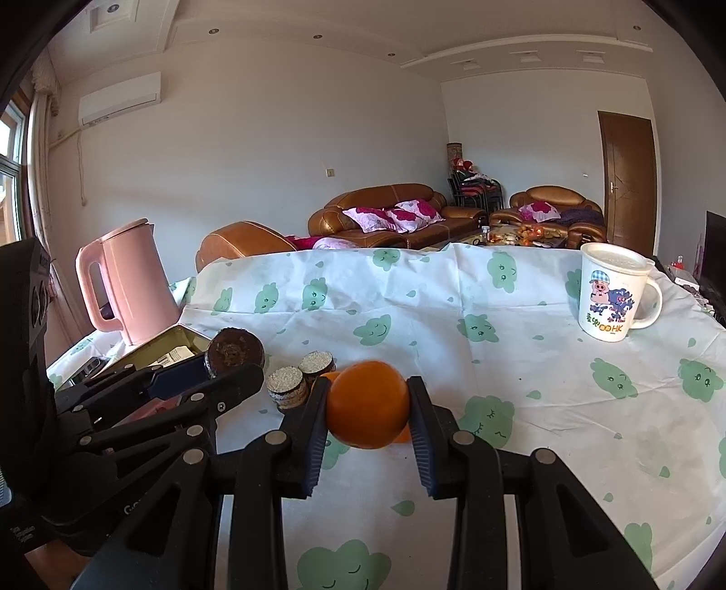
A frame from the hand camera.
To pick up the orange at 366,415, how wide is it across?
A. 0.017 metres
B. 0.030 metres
B
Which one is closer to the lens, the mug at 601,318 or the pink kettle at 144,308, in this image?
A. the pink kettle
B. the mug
B
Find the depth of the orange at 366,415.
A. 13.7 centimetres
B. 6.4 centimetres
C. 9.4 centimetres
C
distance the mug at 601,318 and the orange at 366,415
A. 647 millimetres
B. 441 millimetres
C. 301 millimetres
C
